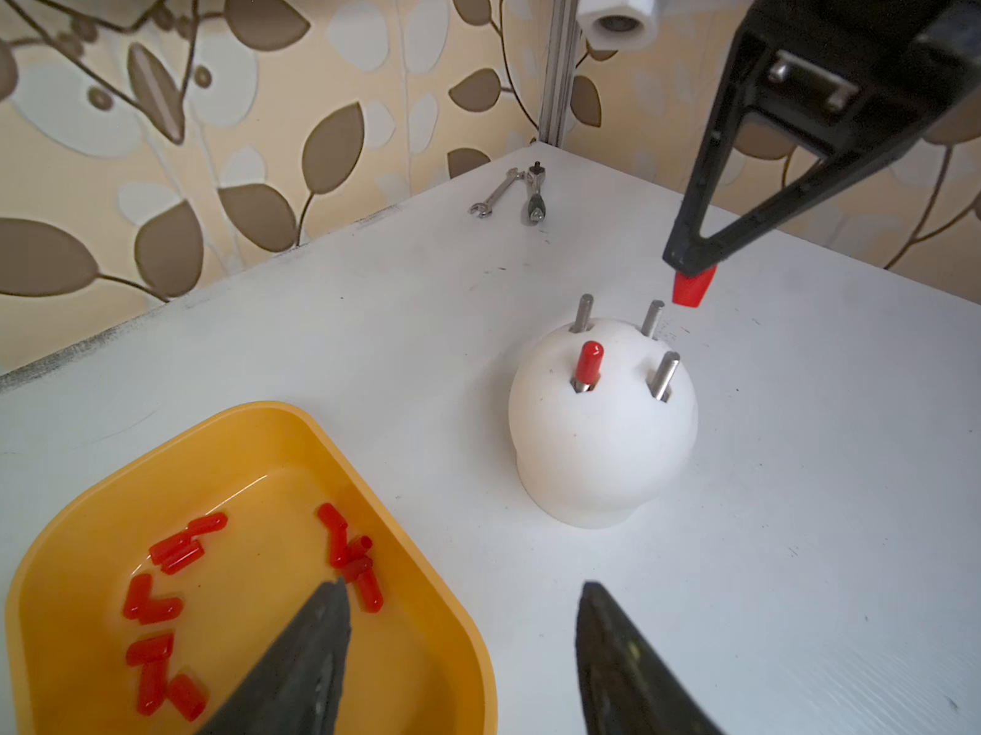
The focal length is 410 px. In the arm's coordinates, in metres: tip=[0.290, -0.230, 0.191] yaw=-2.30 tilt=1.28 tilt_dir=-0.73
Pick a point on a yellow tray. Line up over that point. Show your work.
Yellow tray: at (259, 466)
Where the gripper would land: (463, 716)
Error right in the picture ≈ -0.151 m
Error up in the picture ≈ 0.142 m
Picture right, in the arm's axes = (cos(yaw), sin(yaw)) = (cos(-2.30), sin(-2.30)) = (-0.666, -0.746)
Picture up, in the arm's axes = (-sin(yaw), cos(yaw)) = (0.746, -0.666)
Move = error right · picture right + error up · picture up = -0.151 · (-0.666, -0.746) + 0.142 · (0.746, -0.666) = (0.206, 0.018) m
Target = tip + move = (0.290, -0.230) + (0.206, 0.018) = (0.496, -0.212) m
Distance to move = √(0.206² + 0.018²) = 0.207 m
Already lined up (within 0.02 m)? 0.207 ≥ 0.02, so no
